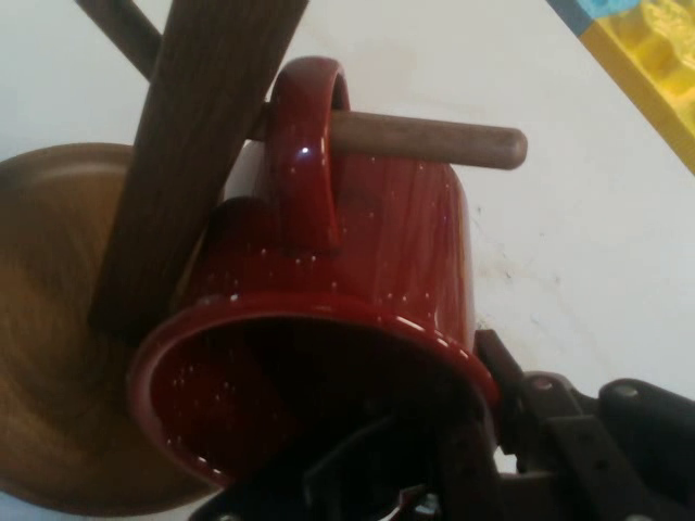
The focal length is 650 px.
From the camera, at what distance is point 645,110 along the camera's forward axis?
1145 mm

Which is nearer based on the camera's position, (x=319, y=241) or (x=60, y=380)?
(x=319, y=241)

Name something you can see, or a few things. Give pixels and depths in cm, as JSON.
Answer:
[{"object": "mug", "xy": [358, 282], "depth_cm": 13.5}, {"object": "low peg", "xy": [433, 140], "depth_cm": 14.5}]

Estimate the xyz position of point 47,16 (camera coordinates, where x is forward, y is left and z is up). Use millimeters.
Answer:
(318, 144, 117)

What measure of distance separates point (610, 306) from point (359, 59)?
215 millimetres

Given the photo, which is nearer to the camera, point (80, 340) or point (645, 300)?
point (80, 340)

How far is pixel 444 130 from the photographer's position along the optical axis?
145 millimetres

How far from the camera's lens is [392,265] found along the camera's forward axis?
143 mm

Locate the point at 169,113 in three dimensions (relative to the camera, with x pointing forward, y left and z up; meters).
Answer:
(0.151, 0.041, 0.034)

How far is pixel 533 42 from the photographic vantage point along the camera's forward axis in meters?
0.512

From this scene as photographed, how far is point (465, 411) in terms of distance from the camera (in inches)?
5.27

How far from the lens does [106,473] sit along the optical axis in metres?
0.229

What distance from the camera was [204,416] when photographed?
7.29 inches

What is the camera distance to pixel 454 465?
0.105 m

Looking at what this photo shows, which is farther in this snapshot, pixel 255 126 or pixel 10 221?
pixel 10 221

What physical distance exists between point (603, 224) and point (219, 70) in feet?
1.158

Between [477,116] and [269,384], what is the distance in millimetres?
282

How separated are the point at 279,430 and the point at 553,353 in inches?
8.09
